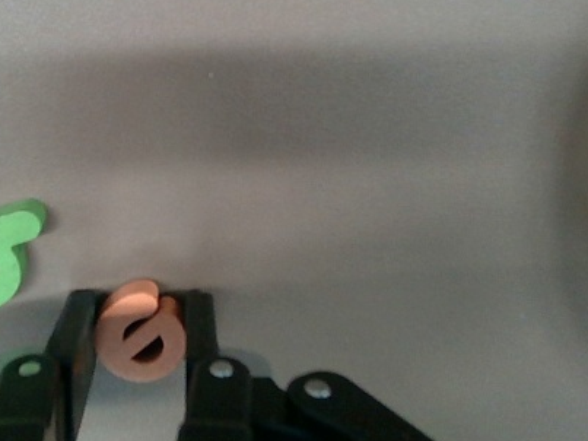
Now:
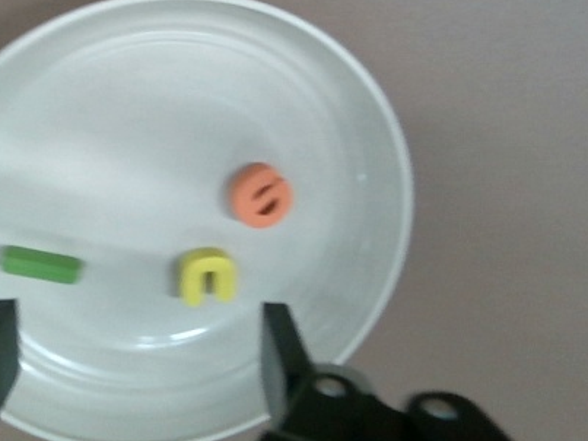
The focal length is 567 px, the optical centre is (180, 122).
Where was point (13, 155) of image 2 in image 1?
out of view
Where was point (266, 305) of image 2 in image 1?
on the gripper
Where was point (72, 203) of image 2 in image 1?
out of view
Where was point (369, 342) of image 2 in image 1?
out of view
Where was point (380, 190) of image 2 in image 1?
out of view
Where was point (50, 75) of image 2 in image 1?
out of view
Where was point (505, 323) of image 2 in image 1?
out of view
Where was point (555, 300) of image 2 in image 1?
out of view
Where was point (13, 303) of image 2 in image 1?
on the gripper
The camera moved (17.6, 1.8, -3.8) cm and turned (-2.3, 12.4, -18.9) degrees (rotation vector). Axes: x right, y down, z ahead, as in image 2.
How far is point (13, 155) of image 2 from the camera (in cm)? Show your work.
In image 1: out of view, so can't triangulate
Depth by eye ≈ 21.3 cm
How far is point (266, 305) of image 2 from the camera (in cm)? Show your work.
In image 1: it moves with the camera, so can't triangulate
Depth by eye ≈ 14.9 cm
